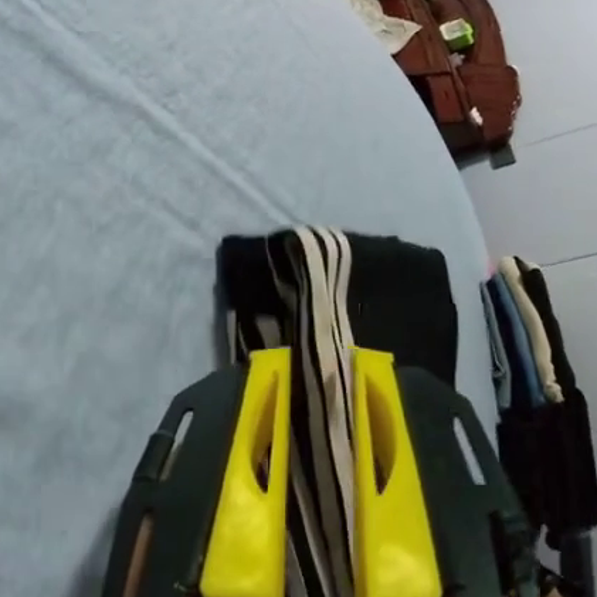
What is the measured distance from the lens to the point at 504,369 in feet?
2.479

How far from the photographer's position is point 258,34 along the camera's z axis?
0.351 metres

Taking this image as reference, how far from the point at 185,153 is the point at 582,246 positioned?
50.43 inches

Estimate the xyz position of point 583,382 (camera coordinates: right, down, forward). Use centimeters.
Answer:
(82.1, 21.4, 95.7)

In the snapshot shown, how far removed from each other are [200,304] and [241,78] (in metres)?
0.206

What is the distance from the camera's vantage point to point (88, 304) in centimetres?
16.6

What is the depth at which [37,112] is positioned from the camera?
6.52 inches

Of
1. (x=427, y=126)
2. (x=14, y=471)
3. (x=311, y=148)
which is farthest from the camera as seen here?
(x=427, y=126)

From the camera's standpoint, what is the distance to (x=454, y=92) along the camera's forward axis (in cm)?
138.9

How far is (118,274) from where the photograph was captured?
0.182 m

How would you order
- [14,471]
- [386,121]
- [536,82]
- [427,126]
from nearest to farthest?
[14,471]
[386,121]
[427,126]
[536,82]

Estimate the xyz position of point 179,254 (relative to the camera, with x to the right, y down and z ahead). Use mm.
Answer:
(-65, -25, 215)

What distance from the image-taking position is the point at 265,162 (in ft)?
0.996

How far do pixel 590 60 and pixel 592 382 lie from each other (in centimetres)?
130.7

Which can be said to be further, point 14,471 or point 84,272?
point 84,272

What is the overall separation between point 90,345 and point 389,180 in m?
0.450

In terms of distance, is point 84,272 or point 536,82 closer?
point 84,272

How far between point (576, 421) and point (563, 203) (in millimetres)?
855

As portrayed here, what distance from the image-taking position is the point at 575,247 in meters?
1.094

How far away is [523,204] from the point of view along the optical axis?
4.130ft

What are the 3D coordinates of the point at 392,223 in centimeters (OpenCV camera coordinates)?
(11.4, -9.4, 48.5)

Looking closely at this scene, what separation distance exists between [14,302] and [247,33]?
32.0 cm
